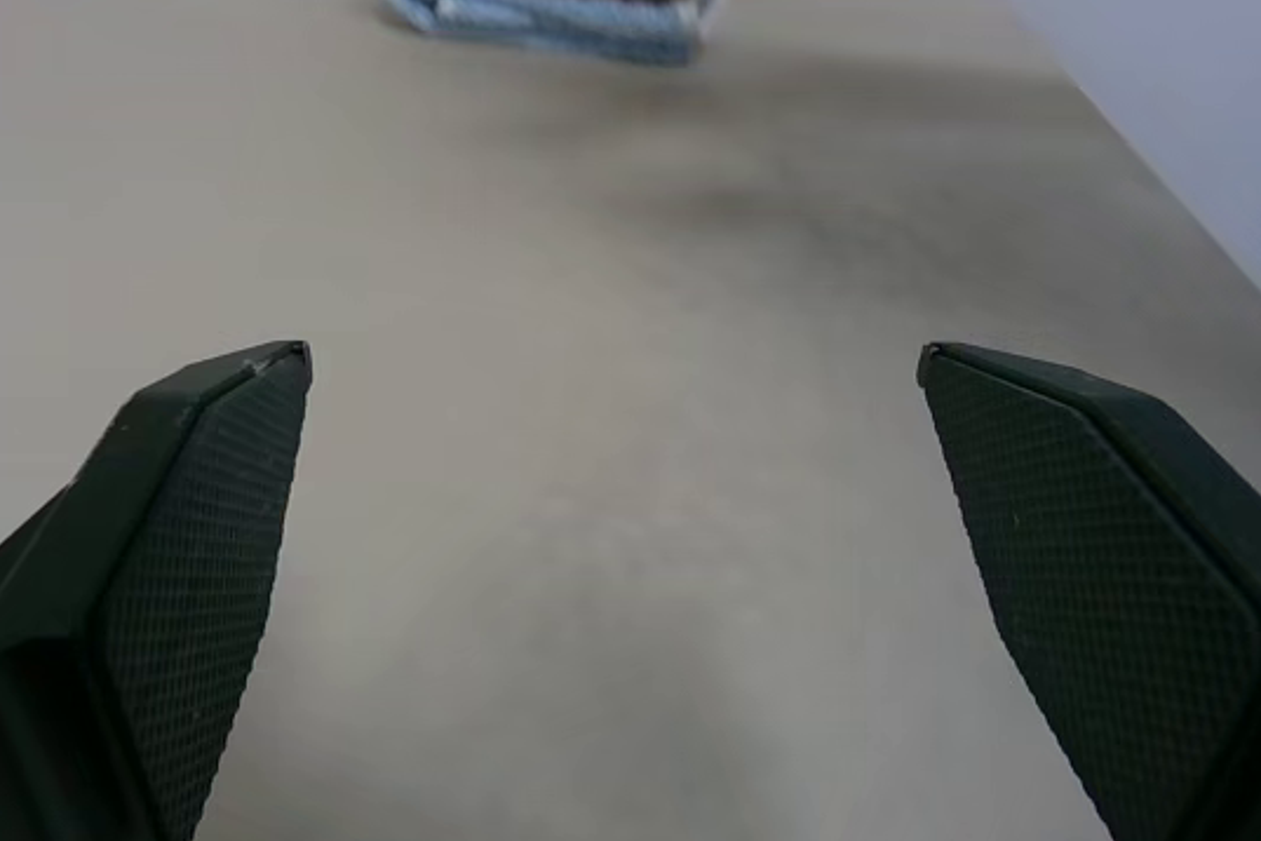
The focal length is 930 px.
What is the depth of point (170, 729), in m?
0.067
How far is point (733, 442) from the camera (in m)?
0.219
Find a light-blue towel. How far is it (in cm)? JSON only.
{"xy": [454, 5], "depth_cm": 48.5}
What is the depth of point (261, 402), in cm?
8.9
